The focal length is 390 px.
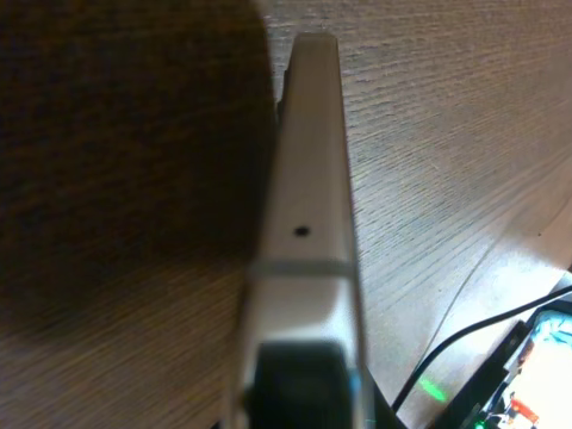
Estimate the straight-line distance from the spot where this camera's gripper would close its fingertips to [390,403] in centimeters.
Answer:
19.4

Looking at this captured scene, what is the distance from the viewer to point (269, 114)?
0.276 ft

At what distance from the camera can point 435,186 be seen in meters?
0.15

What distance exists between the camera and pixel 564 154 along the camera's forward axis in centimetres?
27.1

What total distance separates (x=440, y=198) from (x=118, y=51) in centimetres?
13.6

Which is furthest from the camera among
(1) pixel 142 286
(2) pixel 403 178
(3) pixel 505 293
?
(3) pixel 505 293

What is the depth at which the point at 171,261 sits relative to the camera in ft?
0.28

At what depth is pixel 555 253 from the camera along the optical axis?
482mm

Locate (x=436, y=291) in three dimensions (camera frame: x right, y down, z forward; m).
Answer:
(0.086, 0.044, 0.212)

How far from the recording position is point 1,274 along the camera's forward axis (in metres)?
0.07

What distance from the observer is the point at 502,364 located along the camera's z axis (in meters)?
0.49

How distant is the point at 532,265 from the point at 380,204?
0.35 metres

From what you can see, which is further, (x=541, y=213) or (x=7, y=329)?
(x=541, y=213)

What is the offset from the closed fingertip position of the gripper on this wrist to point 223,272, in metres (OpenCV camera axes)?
(-0.023, -0.020, 0.002)

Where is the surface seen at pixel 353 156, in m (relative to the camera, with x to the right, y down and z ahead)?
(0.019, -0.017, 0.110)

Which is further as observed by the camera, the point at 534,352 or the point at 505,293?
the point at 534,352

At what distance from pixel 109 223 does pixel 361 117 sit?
0.07 m

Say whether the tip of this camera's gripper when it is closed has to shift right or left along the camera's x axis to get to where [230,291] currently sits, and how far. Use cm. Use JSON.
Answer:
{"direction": "left", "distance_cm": 2.2}

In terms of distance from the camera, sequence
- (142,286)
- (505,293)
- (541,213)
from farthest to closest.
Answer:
(505,293)
(541,213)
(142,286)

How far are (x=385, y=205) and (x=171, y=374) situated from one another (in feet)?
0.28

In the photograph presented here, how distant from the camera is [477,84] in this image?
0.453ft

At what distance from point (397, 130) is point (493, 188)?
11.3 centimetres

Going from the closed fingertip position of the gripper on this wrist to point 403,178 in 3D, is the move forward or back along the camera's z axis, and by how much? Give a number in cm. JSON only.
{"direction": "forward", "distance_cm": 3.9}

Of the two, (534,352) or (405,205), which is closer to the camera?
(405,205)

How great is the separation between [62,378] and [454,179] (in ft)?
0.49

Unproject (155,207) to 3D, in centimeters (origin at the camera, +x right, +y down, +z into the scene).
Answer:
(-2.5, -0.1, 7.7)

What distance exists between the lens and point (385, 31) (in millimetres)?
96
